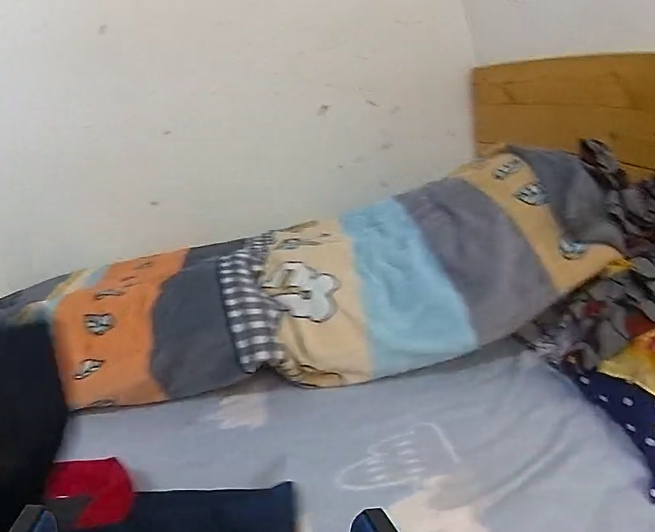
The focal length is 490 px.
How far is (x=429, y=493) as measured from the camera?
0.407 meters

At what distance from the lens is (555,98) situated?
0.922 metres

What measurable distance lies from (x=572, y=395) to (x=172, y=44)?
1053 mm

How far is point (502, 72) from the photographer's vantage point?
1079 millimetres

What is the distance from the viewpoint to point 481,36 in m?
1.178

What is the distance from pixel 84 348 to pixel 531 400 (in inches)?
23.29

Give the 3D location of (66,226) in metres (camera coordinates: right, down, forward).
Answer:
(-0.618, -0.119, 1.069)

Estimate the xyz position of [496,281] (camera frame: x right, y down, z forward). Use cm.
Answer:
(21.3, 1.0, 59.1)

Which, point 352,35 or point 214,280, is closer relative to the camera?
point 214,280

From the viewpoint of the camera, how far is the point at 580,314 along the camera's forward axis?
0.543 metres

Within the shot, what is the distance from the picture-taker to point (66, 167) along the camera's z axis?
1038 millimetres

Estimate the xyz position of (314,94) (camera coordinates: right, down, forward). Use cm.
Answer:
(-1.4, -41.8, 115.0)

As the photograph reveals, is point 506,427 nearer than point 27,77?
Yes

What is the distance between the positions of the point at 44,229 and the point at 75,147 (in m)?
0.221

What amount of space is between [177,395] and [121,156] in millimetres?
695

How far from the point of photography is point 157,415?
0.590 m

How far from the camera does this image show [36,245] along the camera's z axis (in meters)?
1.058

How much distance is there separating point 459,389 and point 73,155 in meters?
0.976

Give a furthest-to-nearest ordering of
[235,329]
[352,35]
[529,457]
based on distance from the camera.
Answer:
[352,35] → [235,329] → [529,457]

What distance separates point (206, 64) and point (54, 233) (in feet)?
1.806

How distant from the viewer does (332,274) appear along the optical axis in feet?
2.182

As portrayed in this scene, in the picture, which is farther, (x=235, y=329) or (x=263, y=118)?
(x=263, y=118)

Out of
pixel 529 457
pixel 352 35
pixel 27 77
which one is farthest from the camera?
pixel 352 35
